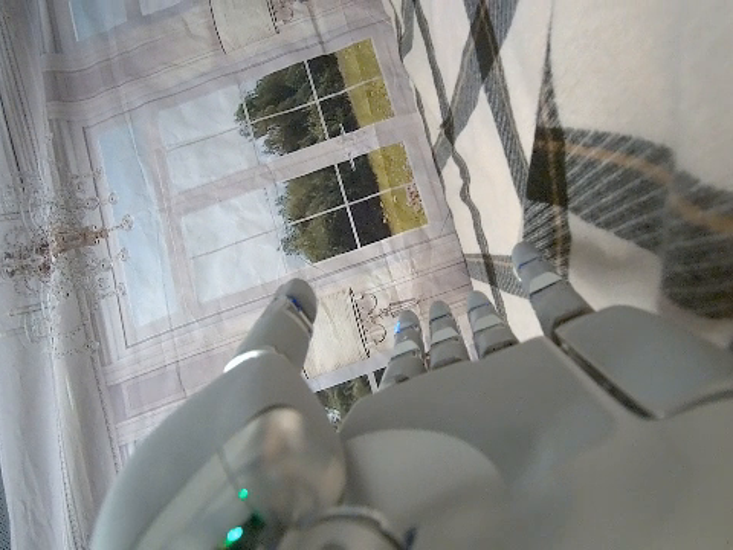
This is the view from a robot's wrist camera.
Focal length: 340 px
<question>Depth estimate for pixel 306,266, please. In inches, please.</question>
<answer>23.5 in</answer>
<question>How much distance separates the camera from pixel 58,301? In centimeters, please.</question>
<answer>63.3 cm</answer>
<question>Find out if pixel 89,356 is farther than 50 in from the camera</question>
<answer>no</answer>
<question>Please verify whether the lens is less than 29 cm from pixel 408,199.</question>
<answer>no</answer>
